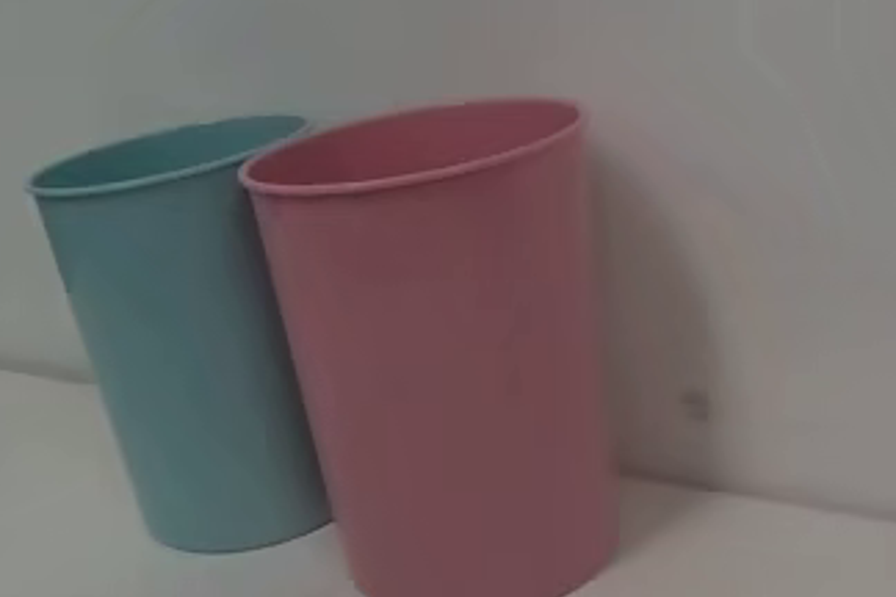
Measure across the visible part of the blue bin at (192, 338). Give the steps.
True size ≈ 26.8 cm
Edges: (164, 131), (225, 555)
Size in the image = √((225 - 164)² + (555 - 131)²) = 428 px
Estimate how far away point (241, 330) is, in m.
0.577
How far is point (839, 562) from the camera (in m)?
0.524
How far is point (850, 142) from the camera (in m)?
0.485
